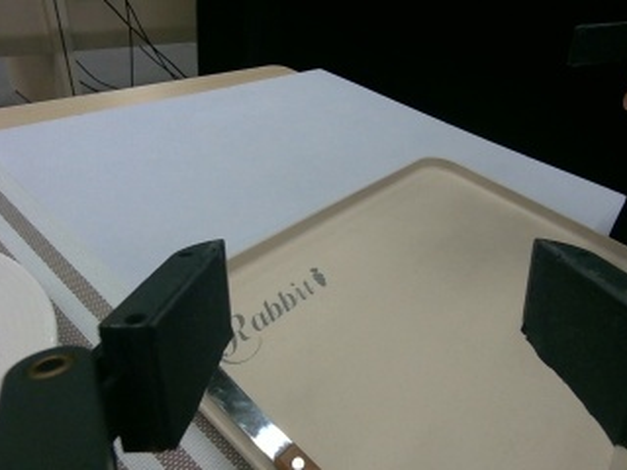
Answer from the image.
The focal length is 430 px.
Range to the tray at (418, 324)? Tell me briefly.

The camera is 0.294 m from the tray at (418, 324).

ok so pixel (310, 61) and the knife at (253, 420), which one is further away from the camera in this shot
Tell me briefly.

Pixel (310, 61) sits farther back.

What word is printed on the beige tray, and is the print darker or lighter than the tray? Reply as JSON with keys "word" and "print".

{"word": "Rabbit", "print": "darker"}

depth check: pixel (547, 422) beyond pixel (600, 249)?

Nope

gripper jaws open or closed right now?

open

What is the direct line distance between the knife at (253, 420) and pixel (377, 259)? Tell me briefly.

Around 0.164 m.

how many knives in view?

one

